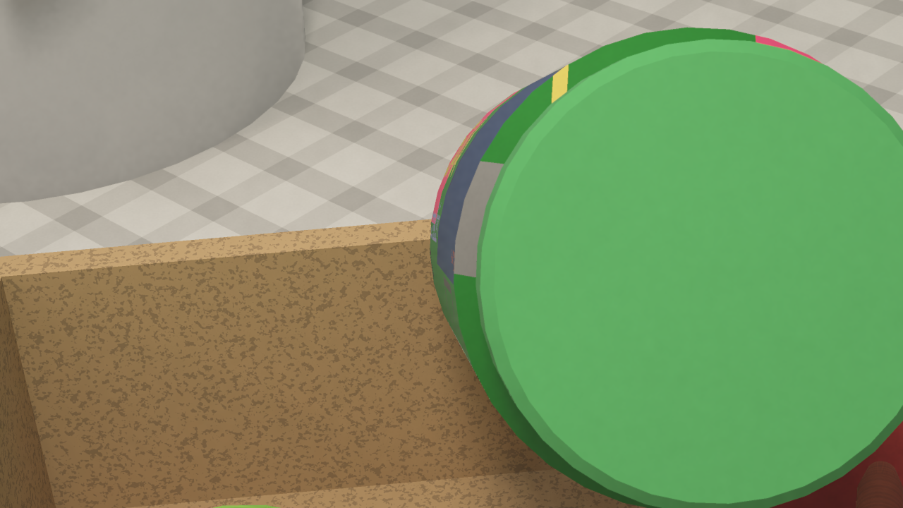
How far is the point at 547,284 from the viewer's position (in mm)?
278

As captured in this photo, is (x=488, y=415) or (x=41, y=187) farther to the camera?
(x=41, y=187)

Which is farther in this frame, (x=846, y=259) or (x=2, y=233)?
(x=2, y=233)

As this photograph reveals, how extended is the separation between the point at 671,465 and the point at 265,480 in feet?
0.65

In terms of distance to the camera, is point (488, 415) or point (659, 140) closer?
point (659, 140)

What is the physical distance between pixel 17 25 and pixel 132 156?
0.06 metres

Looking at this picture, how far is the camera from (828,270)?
0.28m

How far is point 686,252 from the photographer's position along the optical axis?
27.9cm

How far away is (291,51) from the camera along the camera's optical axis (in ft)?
2.14

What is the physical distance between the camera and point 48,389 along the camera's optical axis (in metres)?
0.44

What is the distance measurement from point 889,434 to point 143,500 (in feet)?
0.76

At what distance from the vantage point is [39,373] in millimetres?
438

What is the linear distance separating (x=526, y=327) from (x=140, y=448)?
198 mm

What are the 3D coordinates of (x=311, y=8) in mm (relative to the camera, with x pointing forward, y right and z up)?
(707, -54, 94)

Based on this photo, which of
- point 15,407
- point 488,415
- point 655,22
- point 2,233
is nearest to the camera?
point 15,407

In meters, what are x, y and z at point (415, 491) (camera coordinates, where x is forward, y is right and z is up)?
(0.460, -0.009, -0.060)

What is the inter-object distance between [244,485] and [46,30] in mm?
181

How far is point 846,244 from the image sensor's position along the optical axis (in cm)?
28.0

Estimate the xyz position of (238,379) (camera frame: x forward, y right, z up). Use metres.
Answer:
(0.442, -0.051, -0.030)

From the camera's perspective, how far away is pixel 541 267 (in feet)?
0.91

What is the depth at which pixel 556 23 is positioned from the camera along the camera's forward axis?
2.239 ft

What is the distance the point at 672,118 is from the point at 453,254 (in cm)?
4.5

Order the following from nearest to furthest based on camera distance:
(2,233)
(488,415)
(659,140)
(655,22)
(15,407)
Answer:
(659,140)
(15,407)
(488,415)
(2,233)
(655,22)
